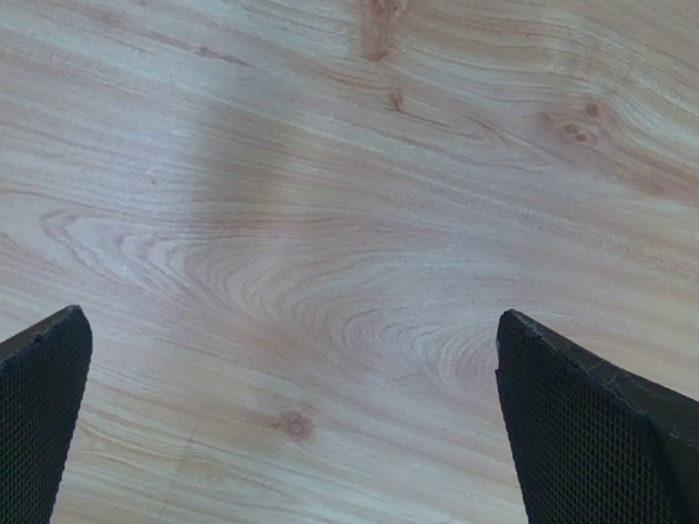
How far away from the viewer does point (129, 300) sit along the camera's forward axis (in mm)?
284

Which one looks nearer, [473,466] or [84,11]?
[84,11]

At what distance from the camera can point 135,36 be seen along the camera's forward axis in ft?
0.851

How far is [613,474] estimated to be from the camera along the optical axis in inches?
3.90

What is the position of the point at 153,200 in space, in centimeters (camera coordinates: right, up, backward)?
(-7.8, 2.4, -27.5)

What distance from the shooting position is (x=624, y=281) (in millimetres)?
305

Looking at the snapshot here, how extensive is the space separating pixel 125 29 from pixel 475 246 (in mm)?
162

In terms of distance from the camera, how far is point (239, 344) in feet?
0.961

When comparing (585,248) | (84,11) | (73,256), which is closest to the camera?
(84,11)

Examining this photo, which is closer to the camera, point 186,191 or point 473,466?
point 186,191

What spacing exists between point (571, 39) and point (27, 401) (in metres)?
0.242

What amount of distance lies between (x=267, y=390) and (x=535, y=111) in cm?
15.8

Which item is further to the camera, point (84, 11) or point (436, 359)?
point (436, 359)

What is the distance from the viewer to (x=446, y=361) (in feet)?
1.000

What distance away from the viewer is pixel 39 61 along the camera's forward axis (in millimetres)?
258

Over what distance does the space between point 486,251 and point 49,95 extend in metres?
0.184

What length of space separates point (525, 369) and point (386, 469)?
194mm

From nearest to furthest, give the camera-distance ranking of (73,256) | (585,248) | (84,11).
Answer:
1. (84,11)
2. (73,256)
3. (585,248)

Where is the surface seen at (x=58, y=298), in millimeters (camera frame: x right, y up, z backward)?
(-119, -15, -280)

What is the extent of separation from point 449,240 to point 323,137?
6.7 centimetres

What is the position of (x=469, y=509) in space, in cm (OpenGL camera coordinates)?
(5.3, -11.0, -32.3)

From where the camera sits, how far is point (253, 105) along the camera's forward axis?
10.66 inches

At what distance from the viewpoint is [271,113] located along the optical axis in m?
0.272
